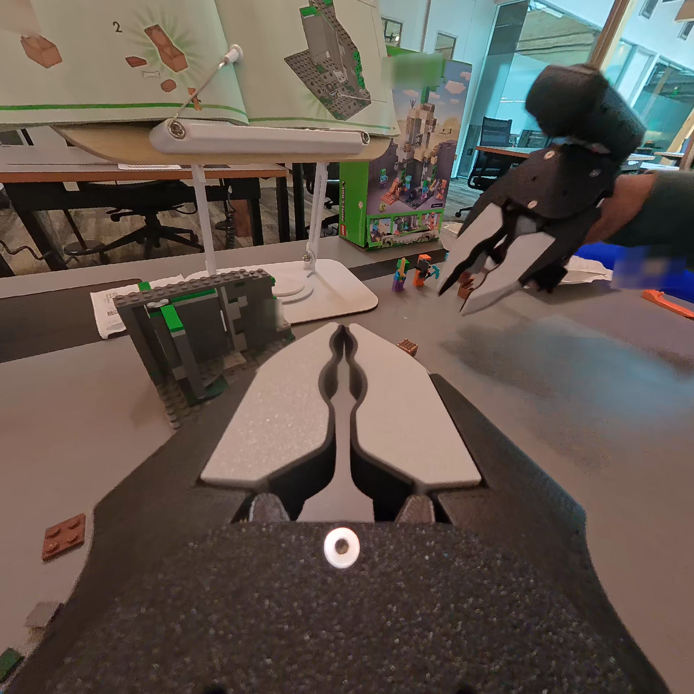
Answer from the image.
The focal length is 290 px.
- What is the distance between the camera and the grey-green build at (202, 330)?
1: 16 centimeters
2: 57 centimeters
3: 37 centimeters
4: 24 centimeters
- 4
- What is the distance between the camera and the point at (569, 534)?
1: 3 centimeters
2: 6 centimeters
- 2
- What is the distance between the camera and the point at (43, 171)?
1: 186 centimeters
2: 106 centimeters
- 2
- What is the distance between the camera and the point at (532, 29)?
1: 444 centimeters
2: 867 centimeters
3: 228 centimeters
- 1
- What is the distance between the camera and the point at (309, 435)?
1: 7 centimeters
2: 5 centimeters
- 1
- What is the distance between the camera and the point at (574, 13)?
1: 884 centimeters
2: 437 centimeters
- 2
